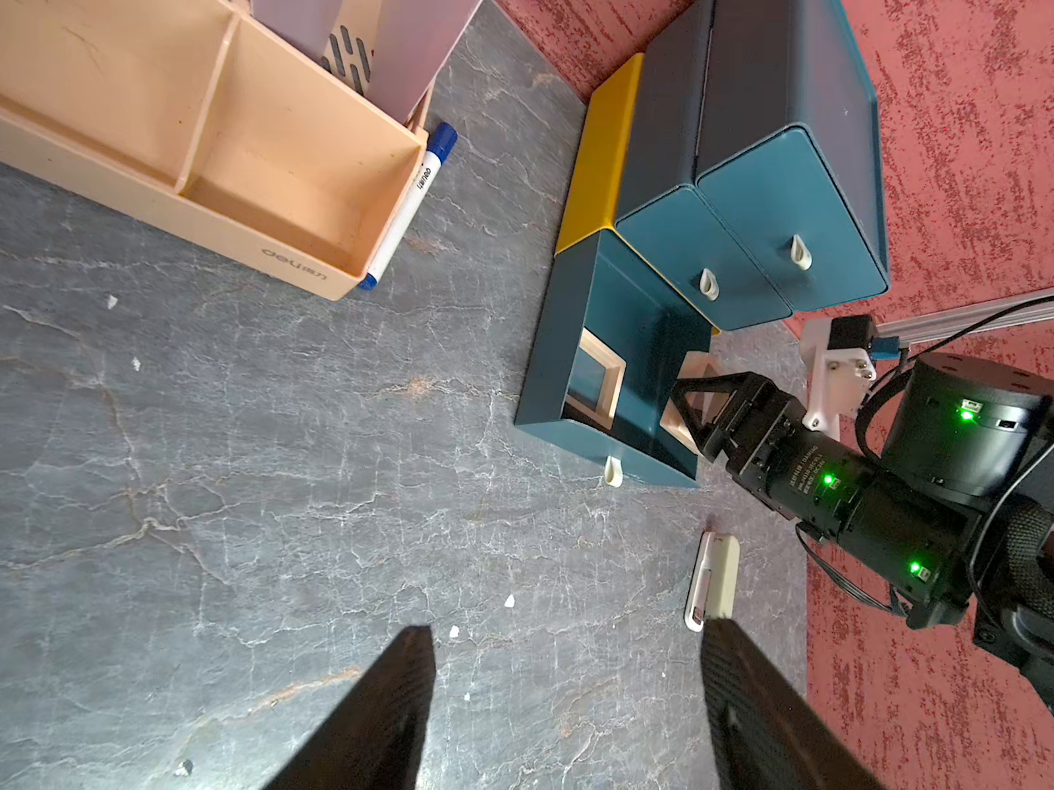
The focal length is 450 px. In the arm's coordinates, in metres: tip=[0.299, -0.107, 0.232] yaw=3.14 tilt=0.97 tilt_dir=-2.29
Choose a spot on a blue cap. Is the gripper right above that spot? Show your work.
Blue cap: pixel (444, 138)
Going straight down, the gripper lands at: (297, 548)
Offset right in the picture ≈ 0.064 m
Offset up in the picture ≈ 0.276 m
Picture right, in the arm's axes = (cos(yaw), sin(yaw)) = (cos(3.14), sin(3.14)) = (-1.000, 0.002)
Picture up, in the arm's axes = (-sin(yaw), cos(yaw)) = (-0.002, -1.000)
Move = offset right × picture right + offset up × picture up = 0.064 × (-1.000, 0.002) + 0.276 × (-0.002, -1.000) = (-0.065, -0.276) m
New position = tip + move = (0.299, -0.107) + (-0.065, -0.276) = (0.234, -0.383) m
Distance to move = √((-0.065)² + (-0.276)²) = 0.284 m
Lined up (within 0.02 m)? 0.284 ≥ 0.02, so no
